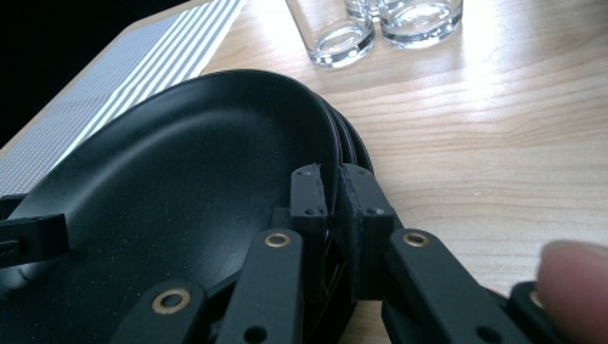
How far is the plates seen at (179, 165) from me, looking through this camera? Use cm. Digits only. 21
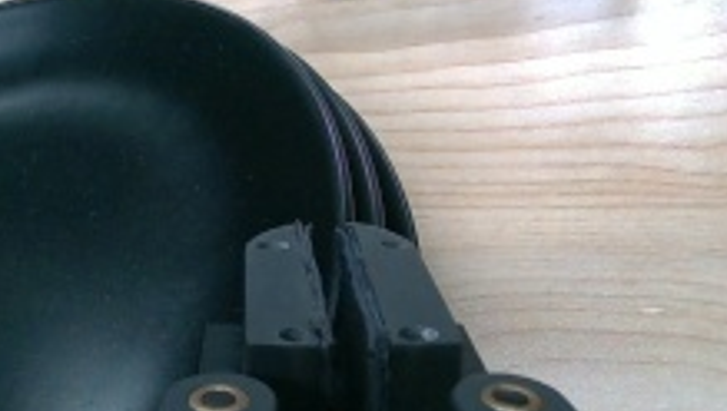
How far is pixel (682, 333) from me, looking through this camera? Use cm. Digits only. 15
